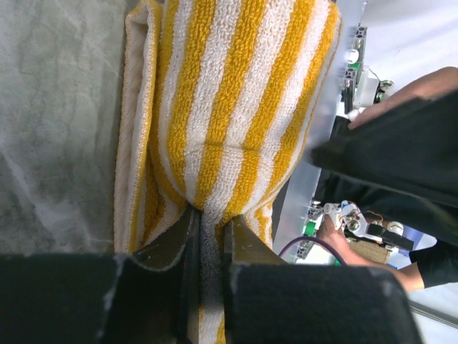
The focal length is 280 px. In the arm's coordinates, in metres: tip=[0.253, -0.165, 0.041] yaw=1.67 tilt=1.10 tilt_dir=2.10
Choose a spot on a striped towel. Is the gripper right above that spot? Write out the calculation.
Striped towel: pixel (225, 74)
Where the gripper would land: (161, 188)
Offset right in the image ≈ -0.006 m (measured in the arm's xy plane; from this camera angle, the point appears right of the landing spot)
Offset up in the image ≈ 0.069 m
Image right, in the arm's axes = (cos(yaw), sin(yaw)) = (cos(1.67), sin(1.67)) = (-0.099, 0.995)
Image up, in the arm's axes = (-sin(yaw), cos(yaw)) = (-0.995, -0.099)
Move = offset right × image right + offset up × image up = -0.006 × (-0.099, 0.995) + 0.069 × (-0.995, -0.099) = (-0.068, -0.013) m
New position = tip + move = (0.253, -0.165) + (-0.068, -0.013) = (0.185, -0.178) m
Length of the move = √((-0.068)² + (-0.013)²) = 0.069 m
Lined up (within 0.02 m)? 0.069 ≥ 0.02, so no
